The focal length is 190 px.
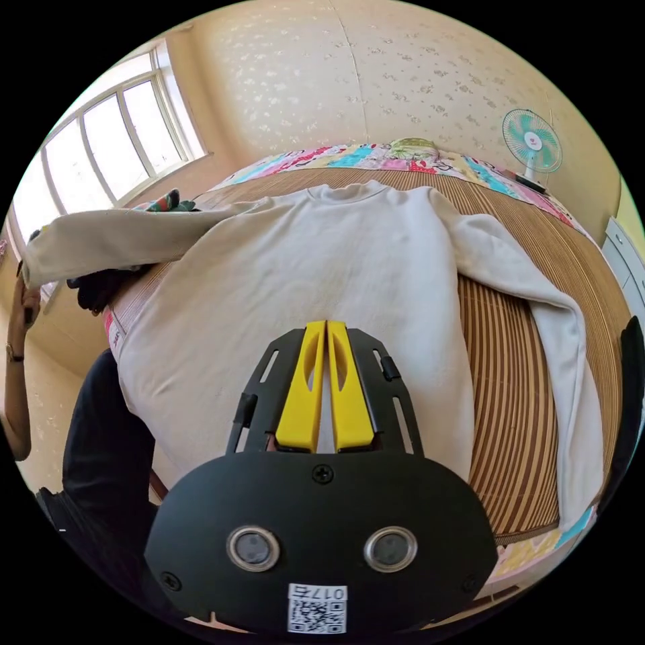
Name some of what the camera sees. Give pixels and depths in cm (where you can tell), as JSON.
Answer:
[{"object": "bed", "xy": [524, 376]}, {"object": "shirt", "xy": [336, 269], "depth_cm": 26.2}]

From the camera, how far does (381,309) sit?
0.685 feet

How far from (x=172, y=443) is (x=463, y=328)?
0.384 meters

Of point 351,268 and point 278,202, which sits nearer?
point 351,268

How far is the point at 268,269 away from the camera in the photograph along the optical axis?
292 millimetres

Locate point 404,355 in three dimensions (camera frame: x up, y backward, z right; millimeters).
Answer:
(-25, -170, 79)

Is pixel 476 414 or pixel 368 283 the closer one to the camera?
pixel 476 414

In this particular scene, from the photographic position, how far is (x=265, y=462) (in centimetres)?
4.6

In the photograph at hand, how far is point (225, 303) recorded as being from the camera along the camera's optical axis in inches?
10.55

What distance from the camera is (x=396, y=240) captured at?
0.266 metres

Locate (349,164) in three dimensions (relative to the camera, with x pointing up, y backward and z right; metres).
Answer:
(0.808, -0.709, 0.135)

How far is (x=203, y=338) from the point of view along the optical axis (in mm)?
235

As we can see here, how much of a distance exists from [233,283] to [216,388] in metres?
0.180

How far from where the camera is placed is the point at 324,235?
31.2cm

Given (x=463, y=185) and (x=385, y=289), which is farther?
(x=463, y=185)

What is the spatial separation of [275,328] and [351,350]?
5.66 inches

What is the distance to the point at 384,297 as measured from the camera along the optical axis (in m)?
0.217

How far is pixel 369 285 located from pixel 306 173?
824 mm
